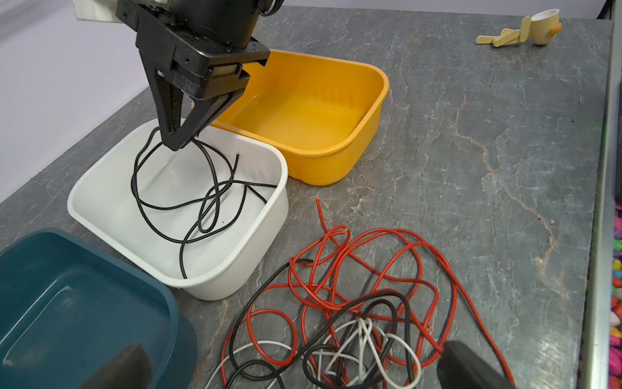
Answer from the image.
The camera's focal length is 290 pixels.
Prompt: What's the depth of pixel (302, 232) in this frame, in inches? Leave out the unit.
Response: 13

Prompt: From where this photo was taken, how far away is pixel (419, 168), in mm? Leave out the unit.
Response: 353

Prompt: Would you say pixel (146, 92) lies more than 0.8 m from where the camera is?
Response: No.

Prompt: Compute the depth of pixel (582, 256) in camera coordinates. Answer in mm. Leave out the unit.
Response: 270

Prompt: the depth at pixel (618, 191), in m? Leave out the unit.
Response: 0.30

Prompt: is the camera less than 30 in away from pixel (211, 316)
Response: Yes.

